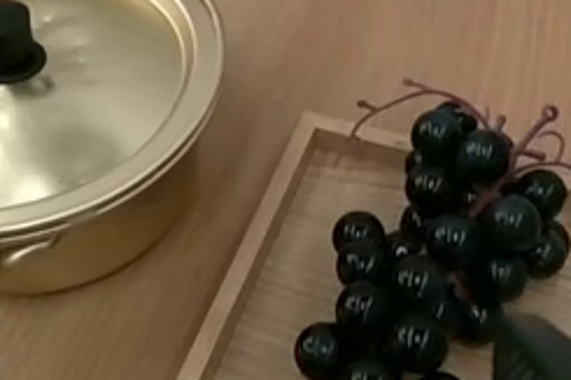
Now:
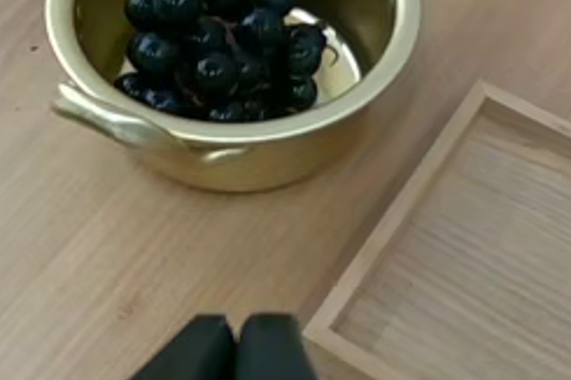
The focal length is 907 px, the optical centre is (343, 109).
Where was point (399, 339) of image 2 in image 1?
out of view
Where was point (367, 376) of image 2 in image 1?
out of view
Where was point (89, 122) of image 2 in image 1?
out of view
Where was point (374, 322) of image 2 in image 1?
out of view
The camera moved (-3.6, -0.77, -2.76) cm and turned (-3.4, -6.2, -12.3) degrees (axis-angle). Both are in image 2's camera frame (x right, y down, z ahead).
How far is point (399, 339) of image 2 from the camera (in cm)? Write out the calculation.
Match in image 1: out of view, so can't triangulate
Depth by eye ≈ 37.1 cm
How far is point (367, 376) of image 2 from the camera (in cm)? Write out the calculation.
Match in image 1: out of view, so can't triangulate
Depth by eye ≈ 34.6 cm
